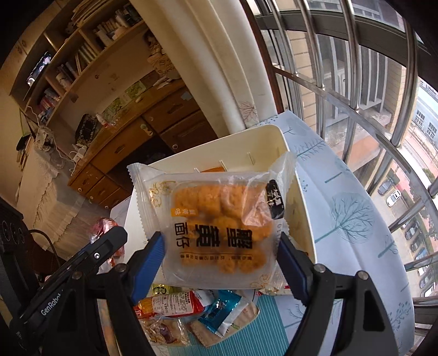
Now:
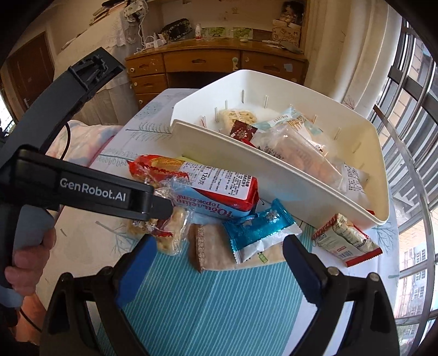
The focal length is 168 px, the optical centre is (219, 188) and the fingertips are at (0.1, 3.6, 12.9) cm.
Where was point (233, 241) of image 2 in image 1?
[210, 327]
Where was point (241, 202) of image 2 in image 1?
[193, 313]
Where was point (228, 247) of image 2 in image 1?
[210, 331]
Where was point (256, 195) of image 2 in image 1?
[199, 303]
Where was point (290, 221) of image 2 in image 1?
[238, 297]
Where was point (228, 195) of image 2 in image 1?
[183, 313]
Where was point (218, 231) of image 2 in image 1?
[200, 324]
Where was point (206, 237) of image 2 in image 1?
[197, 328]
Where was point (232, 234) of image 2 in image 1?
[208, 323]
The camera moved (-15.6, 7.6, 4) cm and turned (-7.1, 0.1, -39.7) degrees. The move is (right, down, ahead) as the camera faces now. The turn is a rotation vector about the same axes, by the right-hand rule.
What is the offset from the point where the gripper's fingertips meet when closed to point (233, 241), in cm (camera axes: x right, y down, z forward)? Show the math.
Same point in image 1: (210, 327)
Lens distortion: too large to triangulate
Estimated depth ≈ 17.6 cm
Right of the camera ≈ 1.5 cm
Down from the camera ≈ 5.7 cm
Offset = (right, down, depth) - fingertips = (1.5, 5.7, 17.6) - (0.1, 3.6, 12.9) = (1.4, 2.1, 4.7) cm
Between the fingers? no
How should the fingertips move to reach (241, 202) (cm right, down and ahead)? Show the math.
Same point in image 1: (193, 313)
Lens distortion: too large to triangulate
Estimated depth ≈ 16.4 cm
Right of the camera = (x - centre x) × depth / focal length = (241 - 219) × 16.4 / 168 = 2.1 cm
Down from the camera = (y - centre y) × depth / focal length = (202 - 188) × 16.4 / 168 = 1.4 cm
Offset = (right, down, depth) - fingertips = (2.1, 1.4, 16.4) - (0.1, 3.6, 12.9) = (2.0, -2.2, 3.5) cm
Between the fingers? no
